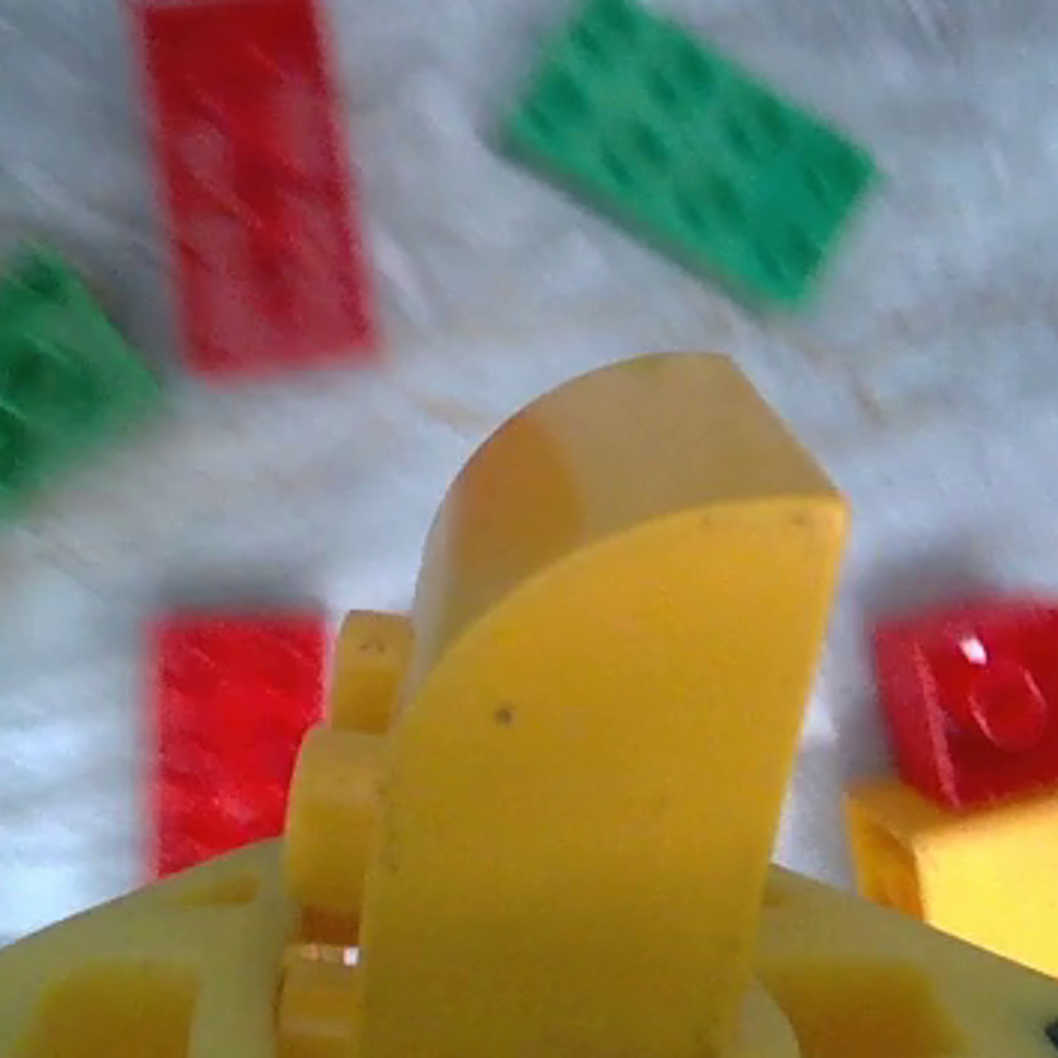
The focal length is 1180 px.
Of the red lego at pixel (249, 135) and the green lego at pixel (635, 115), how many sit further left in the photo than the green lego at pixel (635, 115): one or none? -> one
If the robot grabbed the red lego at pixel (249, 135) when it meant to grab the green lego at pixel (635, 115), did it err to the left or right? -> left
